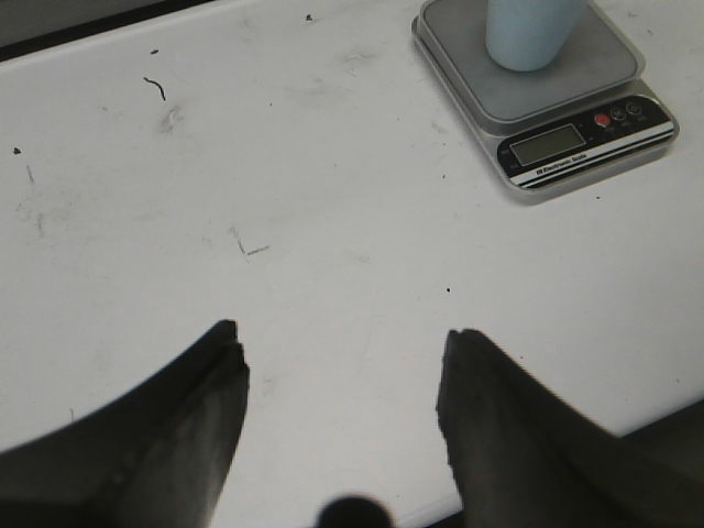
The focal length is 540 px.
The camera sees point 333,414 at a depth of thirty-four centimetres.
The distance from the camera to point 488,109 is forty-one centimetres.
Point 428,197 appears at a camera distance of forty-two centimetres.
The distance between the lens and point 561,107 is forty-one centimetres.
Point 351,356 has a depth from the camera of thirty-six centimetres.
